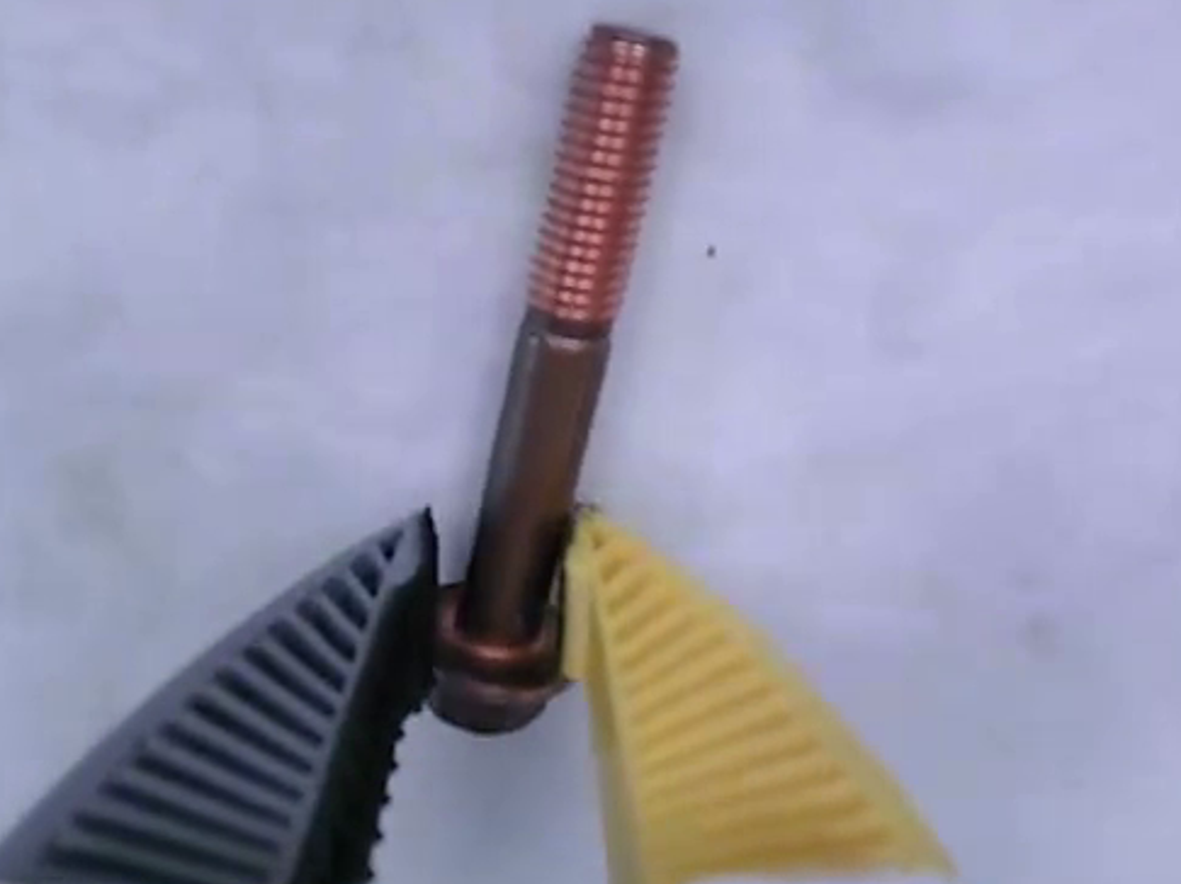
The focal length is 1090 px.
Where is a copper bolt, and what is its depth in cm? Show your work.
Location: (560, 348)
Edge pixels: (483, 731), (619, 28)
Apparent span = sqrt((619 - 483)^2 + (731 - 28)^2) = 716 px
Real span ≈ 7.6 cm
Depth = focal length * real span / apparent span = 1090 * 7.6 / 716 = 11.6 cm
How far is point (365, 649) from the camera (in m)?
0.105
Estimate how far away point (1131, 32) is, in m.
0.110
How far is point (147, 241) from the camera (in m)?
0.130
